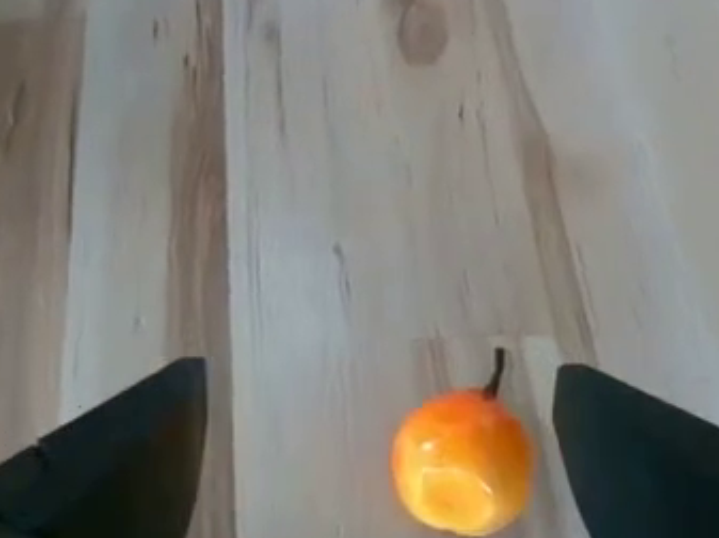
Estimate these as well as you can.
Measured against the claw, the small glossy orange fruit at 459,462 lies right.
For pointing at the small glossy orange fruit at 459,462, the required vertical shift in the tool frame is down.
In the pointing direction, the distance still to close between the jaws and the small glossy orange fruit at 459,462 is 3 centimetres.
